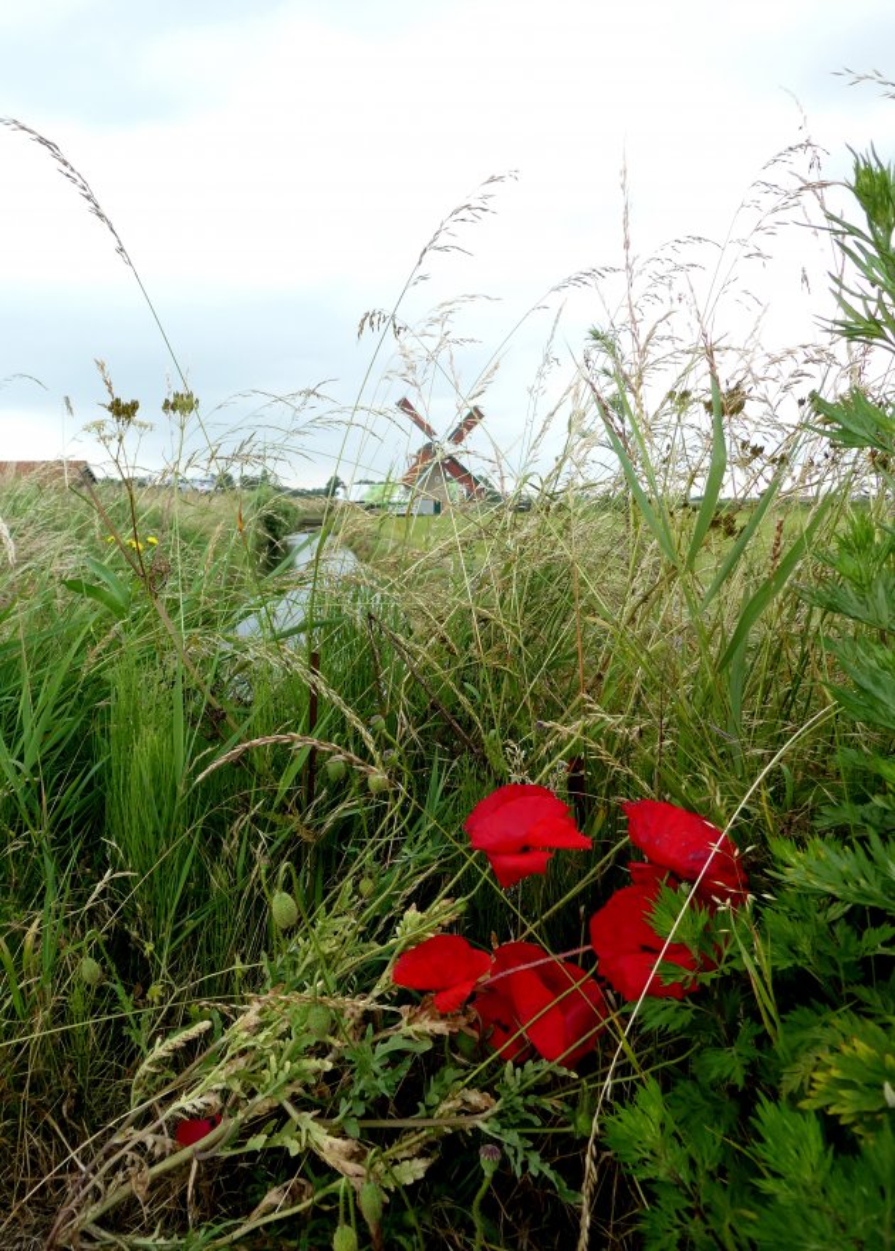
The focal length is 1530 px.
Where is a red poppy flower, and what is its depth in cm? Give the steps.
Position in the image: (540, 1005)
Opposite edges: (490, 975), (595, 1038)
Apparent span = sqrt((595 - 490)^2 + (1038 - 975)^2) = 122 px
Real span: about 7.0 cm
Distance from the camera = focal length * real span / apparent span = 1530 * 7.0 / 122 = 87.8 cm
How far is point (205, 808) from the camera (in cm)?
110.1
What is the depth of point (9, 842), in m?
1.09
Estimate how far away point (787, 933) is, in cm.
79.9
